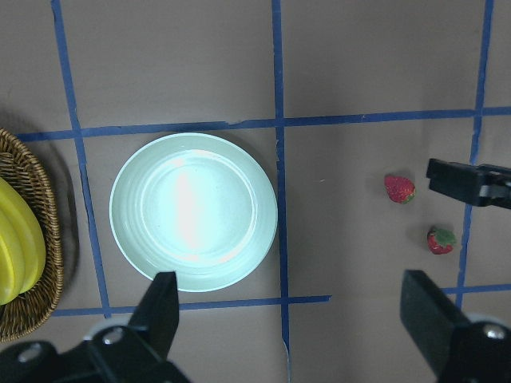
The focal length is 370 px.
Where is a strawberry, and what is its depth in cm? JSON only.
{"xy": [400, 187], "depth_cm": 44.3}
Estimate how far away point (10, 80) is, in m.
0.42
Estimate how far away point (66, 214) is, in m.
0.46
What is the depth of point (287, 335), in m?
0.52
